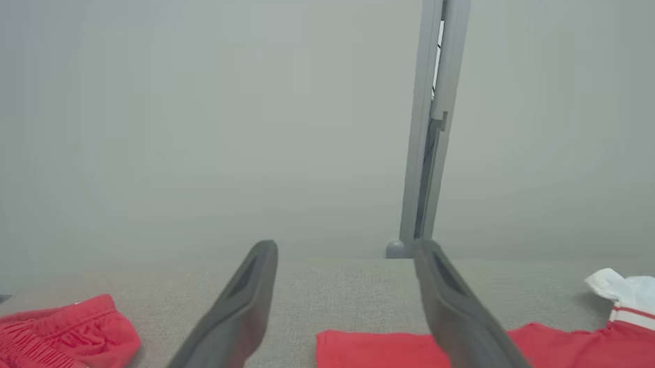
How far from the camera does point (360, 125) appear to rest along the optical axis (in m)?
0.626

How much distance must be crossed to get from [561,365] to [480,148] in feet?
1.524

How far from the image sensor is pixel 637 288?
292 mm

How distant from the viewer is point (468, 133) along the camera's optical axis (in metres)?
0.626

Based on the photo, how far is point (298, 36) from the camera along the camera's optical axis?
0.583 m

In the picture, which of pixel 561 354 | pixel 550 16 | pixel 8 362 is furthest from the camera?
pixel 550 16

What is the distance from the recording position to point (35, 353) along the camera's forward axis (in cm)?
20.9

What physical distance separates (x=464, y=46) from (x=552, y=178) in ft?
1.006

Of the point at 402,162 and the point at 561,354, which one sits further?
the point at 402,162

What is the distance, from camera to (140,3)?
1.910 ft

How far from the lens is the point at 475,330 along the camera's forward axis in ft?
0.221

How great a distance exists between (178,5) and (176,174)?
0.936 ft

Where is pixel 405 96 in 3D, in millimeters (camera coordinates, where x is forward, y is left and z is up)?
(604, -136, 150)

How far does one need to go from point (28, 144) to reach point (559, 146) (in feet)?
3.260

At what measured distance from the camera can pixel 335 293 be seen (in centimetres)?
34.6

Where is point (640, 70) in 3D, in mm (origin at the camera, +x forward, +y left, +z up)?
(561, -537, 200)

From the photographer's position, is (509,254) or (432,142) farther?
(509,254)

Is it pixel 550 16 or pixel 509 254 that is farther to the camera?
pixel 509 254

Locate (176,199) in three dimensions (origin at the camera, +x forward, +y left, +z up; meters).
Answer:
(0.698, 0.298, -0.033)

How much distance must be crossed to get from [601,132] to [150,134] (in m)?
0.826

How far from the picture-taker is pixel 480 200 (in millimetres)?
667

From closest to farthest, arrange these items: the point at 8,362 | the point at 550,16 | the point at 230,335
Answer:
the point at 230,335 < the point at 8,362 < the point at 550,16

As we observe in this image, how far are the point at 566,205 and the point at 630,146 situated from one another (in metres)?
0.153
